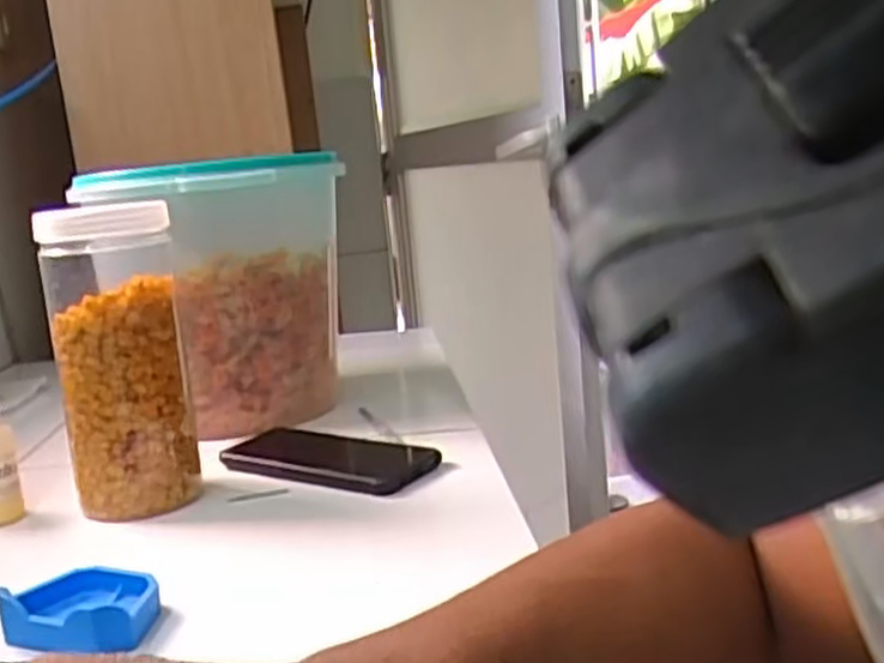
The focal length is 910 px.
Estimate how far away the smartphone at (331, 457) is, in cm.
70.2
